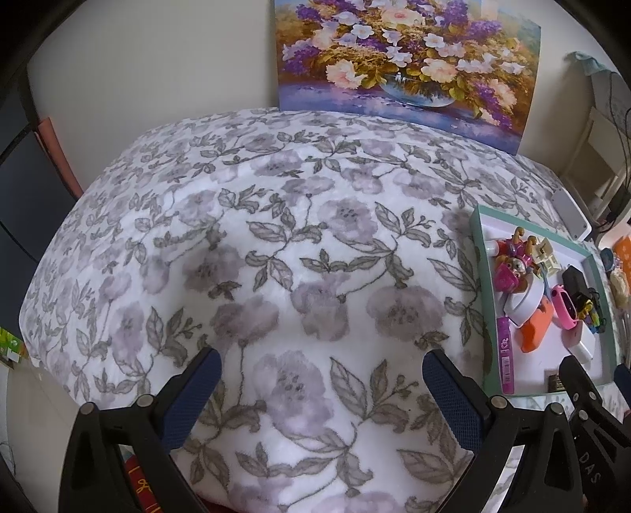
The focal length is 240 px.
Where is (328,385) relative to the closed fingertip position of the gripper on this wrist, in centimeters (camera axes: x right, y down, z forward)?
(0.8, 5.5, 5.8)

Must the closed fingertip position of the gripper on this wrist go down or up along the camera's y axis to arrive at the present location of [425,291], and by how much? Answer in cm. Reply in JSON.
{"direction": "up", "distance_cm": 2.1}

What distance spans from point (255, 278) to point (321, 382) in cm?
12.1

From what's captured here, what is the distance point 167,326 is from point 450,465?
30.8cm

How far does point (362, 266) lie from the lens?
0.812 ft

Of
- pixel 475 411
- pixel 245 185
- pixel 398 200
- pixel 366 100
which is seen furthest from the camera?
pixel 366 100

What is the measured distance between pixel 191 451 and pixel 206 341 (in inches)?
4.31

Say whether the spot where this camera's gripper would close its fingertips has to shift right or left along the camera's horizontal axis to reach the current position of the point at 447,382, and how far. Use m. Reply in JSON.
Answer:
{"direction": "right", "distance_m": 0.052}

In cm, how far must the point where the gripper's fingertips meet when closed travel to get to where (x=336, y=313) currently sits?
9.3

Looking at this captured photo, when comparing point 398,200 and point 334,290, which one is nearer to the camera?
point 334,290

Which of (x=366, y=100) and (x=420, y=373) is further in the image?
(x=366, y=100)

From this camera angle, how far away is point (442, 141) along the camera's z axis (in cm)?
39.2

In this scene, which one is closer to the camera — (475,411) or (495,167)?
(475,411)

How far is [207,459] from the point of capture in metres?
0.15

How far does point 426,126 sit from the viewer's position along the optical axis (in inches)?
16.85

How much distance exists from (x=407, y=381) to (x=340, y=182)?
0.26m

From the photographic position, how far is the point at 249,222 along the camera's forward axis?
28.3 cm

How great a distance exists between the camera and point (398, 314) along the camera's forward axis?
220mm

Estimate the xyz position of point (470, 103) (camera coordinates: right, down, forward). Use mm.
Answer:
(331, -384, 349)

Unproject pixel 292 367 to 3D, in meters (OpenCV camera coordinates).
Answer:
(-0.023, 0.077, 0.197)

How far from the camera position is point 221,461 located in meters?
0.15

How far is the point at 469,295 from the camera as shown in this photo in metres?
0.23

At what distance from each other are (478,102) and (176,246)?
639mm

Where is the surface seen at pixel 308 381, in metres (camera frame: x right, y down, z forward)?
(-0.009, 0.086, 0.191)

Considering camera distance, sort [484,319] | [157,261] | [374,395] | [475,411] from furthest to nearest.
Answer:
[157,261] > [484,319] > [374,395] > [475,411]

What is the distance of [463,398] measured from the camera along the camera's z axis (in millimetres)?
68

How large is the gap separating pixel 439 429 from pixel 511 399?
0.291 feet
